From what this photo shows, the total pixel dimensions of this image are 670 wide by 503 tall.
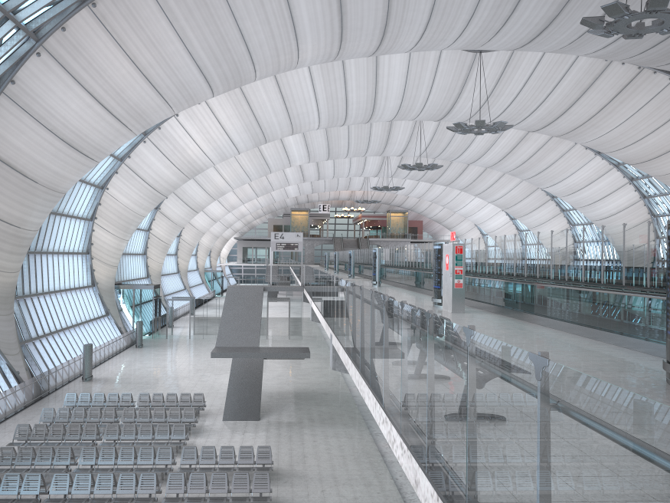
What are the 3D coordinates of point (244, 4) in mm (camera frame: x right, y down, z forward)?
(-3466, -9437, 25915)

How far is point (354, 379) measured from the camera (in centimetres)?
900

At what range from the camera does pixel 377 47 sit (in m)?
32.1

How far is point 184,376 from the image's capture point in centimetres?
3570

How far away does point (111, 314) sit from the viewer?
47551 mm

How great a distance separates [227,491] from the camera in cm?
1756

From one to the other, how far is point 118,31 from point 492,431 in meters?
25.2

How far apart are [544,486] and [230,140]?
4541cm

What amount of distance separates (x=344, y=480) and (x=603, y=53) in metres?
25.9

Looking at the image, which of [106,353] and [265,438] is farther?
[106,353]

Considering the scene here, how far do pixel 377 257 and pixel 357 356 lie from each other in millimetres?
24540

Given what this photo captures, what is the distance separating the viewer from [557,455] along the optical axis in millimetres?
2344

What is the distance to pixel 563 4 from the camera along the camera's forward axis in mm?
28983

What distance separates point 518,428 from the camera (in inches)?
107

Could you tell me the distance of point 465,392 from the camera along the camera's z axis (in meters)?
3.53

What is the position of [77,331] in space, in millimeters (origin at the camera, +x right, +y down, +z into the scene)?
(-15321, 4763, 40231)

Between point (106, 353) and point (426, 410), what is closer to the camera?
point (426, 410)

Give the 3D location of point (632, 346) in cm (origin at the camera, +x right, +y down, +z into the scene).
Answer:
(473, 151, 1087)

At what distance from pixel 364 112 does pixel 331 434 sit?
28654 millimetres

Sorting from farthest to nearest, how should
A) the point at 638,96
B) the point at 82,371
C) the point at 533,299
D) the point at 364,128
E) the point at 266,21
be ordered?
the point at 364,128
the point at 638,96
the point at 82,371
the point at 266,21
the point at 533,299

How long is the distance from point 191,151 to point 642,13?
3074cm

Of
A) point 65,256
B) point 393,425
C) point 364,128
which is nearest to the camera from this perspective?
point 393,425

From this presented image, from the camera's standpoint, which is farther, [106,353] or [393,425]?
[106,353]
